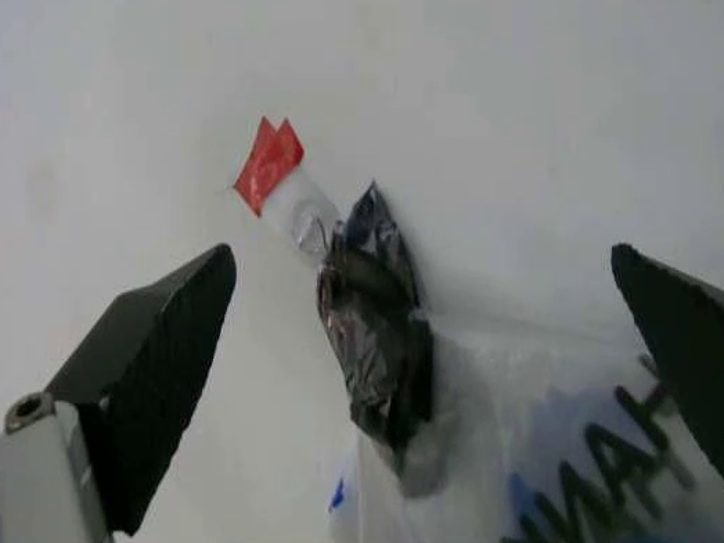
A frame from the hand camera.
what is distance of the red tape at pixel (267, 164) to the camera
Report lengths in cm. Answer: The camera is 29.5 centimeters from the red tape at pixel (267, 164).
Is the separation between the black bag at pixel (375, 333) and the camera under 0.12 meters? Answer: Nope.
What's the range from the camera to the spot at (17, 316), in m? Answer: I'd estimate 0.496 meters.
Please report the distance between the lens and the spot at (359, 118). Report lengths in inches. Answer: About 10.1 inches.
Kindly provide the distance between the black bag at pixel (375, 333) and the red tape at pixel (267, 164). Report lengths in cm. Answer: I get 11.1 centimeters.
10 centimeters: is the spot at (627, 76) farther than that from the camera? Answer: Yep.
